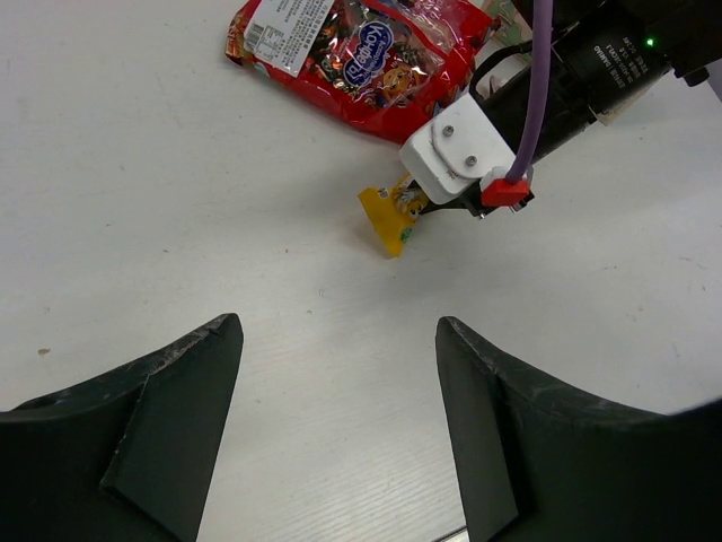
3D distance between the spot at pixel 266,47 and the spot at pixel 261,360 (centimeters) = 28.3
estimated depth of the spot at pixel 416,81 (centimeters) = 42.1
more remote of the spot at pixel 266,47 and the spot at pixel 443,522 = spot at pixel 266,47
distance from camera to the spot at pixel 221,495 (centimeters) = 29.7
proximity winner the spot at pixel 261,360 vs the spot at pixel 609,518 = spot at pixel 609,518
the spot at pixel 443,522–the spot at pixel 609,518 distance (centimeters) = 31.6
